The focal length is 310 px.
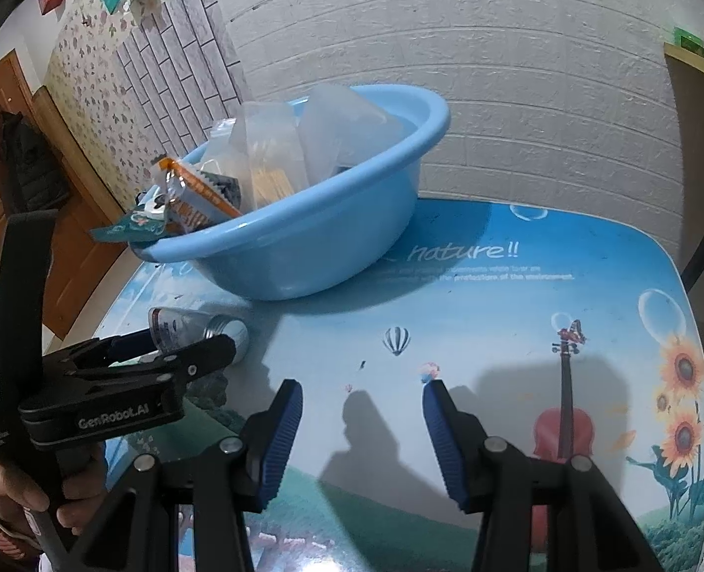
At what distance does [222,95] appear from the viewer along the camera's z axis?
67.0cm

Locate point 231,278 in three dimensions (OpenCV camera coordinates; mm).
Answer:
(-75, -5, 178)

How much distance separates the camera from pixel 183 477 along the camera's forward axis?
0.208 ft

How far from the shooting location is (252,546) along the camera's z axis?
0.351 ft

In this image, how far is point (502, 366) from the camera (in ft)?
0.47

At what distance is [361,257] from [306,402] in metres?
0.09

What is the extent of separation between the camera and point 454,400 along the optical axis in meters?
0.14

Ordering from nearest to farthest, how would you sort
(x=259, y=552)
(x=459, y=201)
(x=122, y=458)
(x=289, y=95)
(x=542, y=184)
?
(x=259, y=552) < (x=122, y=458) < (x=459, y=201) < (x=542, y=184) < (x=289, y=95)

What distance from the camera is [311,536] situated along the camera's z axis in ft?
0.35

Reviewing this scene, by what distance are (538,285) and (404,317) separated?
0.300 feet

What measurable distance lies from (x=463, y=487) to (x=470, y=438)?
0.058 ft

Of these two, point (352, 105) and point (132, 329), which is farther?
point (132, 329)

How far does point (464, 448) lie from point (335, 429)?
88 millimetres

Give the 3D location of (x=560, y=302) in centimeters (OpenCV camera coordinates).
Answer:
(13.0, 0.8, 15.8)

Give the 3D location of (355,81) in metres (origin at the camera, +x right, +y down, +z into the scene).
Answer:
(0.003, -0.424, 0.528)

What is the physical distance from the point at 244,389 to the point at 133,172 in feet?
5.21

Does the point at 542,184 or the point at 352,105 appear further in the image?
the point at 542,184

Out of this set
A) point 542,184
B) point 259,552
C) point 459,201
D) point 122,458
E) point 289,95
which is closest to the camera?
point 259,552

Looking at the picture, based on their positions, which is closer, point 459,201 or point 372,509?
point 372,509

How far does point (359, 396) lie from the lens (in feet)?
0.51

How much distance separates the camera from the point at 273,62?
0.55 meters

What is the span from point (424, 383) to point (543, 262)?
121mm

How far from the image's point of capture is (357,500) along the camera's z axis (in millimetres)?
117
